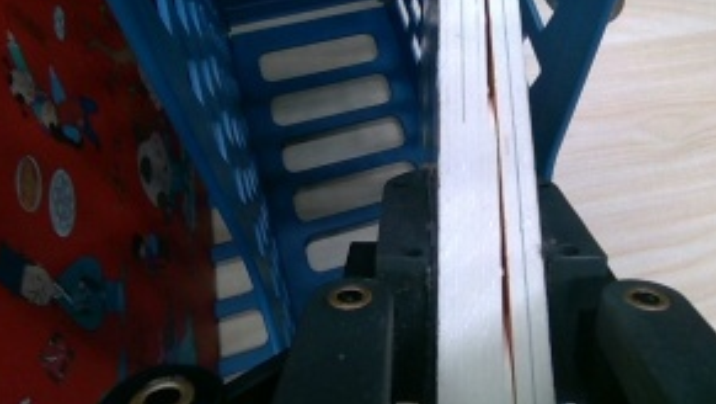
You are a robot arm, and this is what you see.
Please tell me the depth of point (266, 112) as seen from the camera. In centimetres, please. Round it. 26
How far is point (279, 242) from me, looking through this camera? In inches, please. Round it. 10
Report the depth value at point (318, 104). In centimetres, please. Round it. 26
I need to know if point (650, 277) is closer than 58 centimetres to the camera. yes
